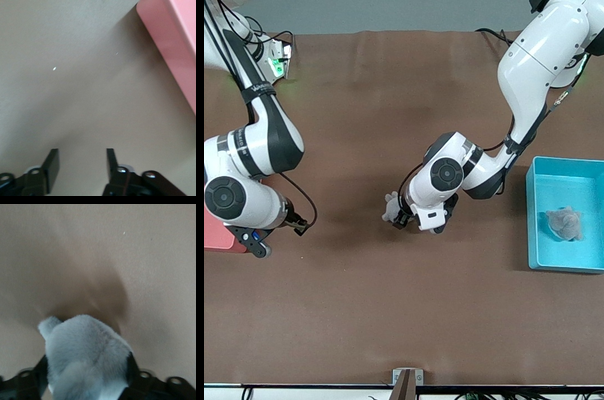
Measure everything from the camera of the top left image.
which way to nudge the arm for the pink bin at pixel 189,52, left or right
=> Right.
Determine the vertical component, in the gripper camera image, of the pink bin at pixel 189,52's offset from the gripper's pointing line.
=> Up 11.4 centimeters.
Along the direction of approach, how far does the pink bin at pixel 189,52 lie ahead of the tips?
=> 5.5 centimeters.
